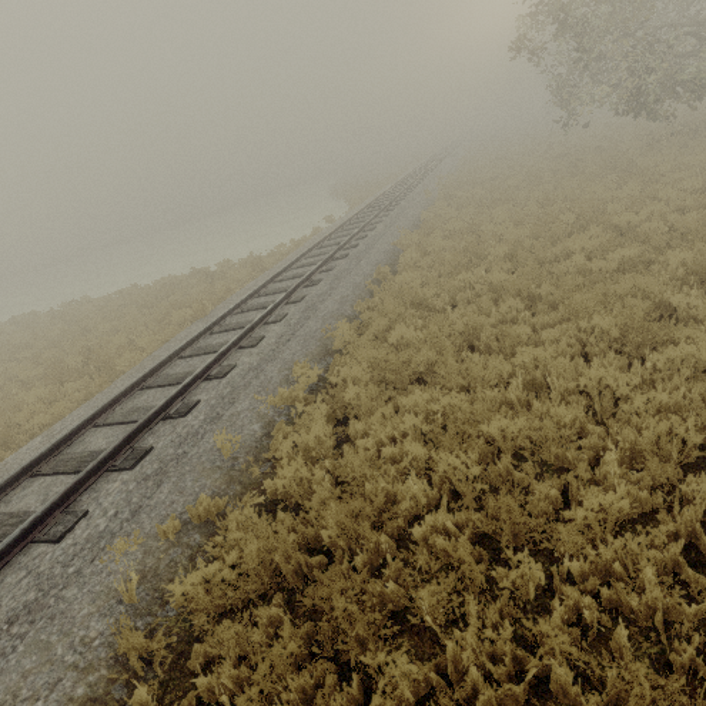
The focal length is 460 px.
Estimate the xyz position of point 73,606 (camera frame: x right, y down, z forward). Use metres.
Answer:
(-2.77, 2.53, 4.83)

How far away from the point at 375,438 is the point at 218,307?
9823 millimetres

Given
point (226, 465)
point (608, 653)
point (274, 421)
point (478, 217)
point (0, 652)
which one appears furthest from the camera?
point (478, 217)

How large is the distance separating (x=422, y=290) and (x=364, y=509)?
240 inches

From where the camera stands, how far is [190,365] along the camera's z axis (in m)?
9.87

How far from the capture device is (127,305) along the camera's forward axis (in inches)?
801

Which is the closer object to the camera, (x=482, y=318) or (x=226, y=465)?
(x=226, y=465)

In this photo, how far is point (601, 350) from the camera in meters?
6.32

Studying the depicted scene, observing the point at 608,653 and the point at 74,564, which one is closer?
the point at 608,653

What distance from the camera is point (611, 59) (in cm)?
1981

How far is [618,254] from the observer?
28.4 ft

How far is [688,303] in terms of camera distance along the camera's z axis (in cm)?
690

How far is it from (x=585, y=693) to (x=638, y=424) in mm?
2977

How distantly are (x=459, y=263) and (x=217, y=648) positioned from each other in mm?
9715

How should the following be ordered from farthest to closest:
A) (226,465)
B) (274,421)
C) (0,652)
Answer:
(274,421)
(226,465)
(0,652)

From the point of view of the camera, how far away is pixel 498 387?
6641 mm

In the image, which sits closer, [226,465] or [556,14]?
[226,465]

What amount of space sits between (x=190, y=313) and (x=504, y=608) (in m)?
12.6

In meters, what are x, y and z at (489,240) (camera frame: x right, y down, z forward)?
(3.84, -3.15, 12.42)

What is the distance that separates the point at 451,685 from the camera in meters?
3.47

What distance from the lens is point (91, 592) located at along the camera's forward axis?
4.93m
